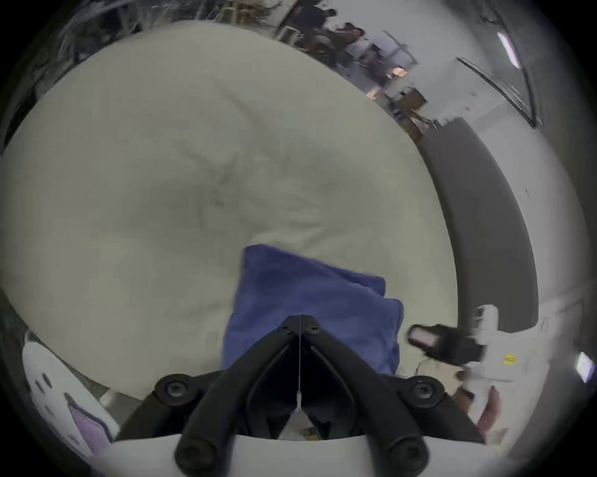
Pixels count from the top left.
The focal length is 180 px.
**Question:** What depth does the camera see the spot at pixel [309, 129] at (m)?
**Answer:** 0.351 m

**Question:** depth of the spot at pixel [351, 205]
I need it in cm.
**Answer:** 33.8 cm

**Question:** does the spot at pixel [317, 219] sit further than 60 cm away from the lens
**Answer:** Nope

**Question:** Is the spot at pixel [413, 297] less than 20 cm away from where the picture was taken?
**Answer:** Nope

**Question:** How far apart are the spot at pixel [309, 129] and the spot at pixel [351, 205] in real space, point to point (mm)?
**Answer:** 198 mm

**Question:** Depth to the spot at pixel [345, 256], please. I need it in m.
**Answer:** 0.287 m

